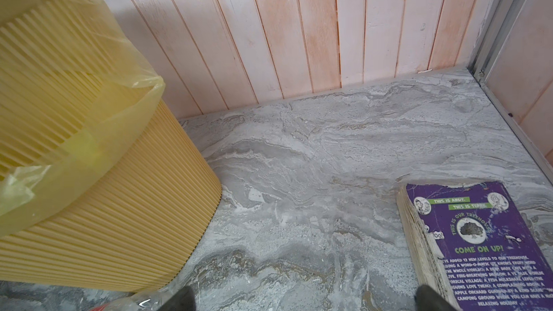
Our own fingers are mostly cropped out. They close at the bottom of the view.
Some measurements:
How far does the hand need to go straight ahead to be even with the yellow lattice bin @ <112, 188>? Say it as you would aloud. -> one hundred twenty-three millimetres
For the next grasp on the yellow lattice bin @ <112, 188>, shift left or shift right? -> left
